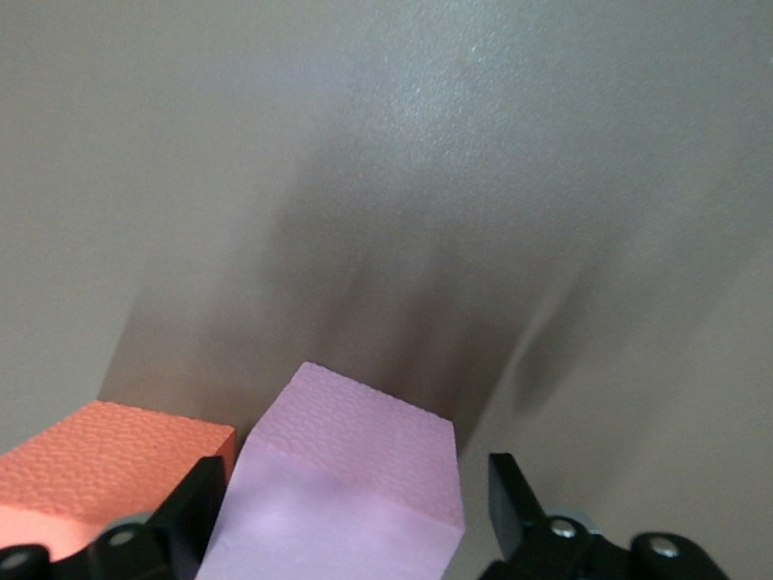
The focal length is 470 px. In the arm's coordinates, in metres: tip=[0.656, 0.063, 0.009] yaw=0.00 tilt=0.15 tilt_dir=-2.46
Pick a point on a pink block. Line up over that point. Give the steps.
Pink block: at (344, 492)
Where the gripper would land: (358, 462)
Error right in the picture ~ 0.005 m (measured in the arm's xy plane; from this camera angle, the point appears left of the landing spot)
Error up in the picture ~ 0.020 m (measured in the arm's xy plane; from this camera angle, the point appears below the landing spot)
Picture right, in the arm's axes = (cos(yaw), sin(yaw)) = (cos(0.00), sin(0.00)) = (1.000, 0.000)
Picture up, in the arm's axes = (-sin(yaw), cos(yaw)) = (0.000, 1.000)
Move = error right * picture right + error up * picture up = 0.005 * (1.000, 0.000) + 0.020 * (0.000, 1.000) = (0.005, 0.020) m
Goal = tip + move = (0.656, 0.063) + (0.005, 0.020) = (0.661, 0.083) m
Distance to move = sqrt(0.005**2 + 0.020**2) = 0.021 m
Lined up before moving (within 0.02 m)? 0.021 >= 0.02, so no
